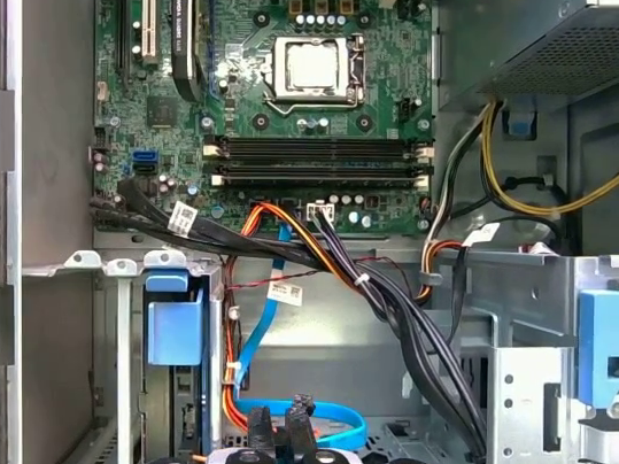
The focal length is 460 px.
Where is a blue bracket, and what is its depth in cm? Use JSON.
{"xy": [597, 304], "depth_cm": 17.7}
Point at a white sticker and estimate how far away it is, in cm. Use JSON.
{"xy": [184, 214], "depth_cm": 25.6}
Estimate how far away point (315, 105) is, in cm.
32.4
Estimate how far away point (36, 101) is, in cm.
24.3
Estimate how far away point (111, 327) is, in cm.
34.3
